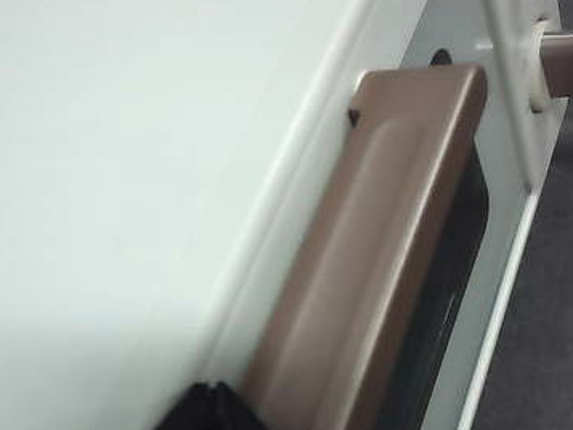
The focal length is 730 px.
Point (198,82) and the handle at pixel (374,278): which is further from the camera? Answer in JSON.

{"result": "point (198,82)"}

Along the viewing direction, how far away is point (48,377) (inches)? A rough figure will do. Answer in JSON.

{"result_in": 6}

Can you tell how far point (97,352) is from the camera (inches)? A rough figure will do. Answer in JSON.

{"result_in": 6}

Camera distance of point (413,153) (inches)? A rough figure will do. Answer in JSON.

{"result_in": 6}

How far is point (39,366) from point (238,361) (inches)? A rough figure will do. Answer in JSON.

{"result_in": 2}

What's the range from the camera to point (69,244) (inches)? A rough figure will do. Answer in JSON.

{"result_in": 7}

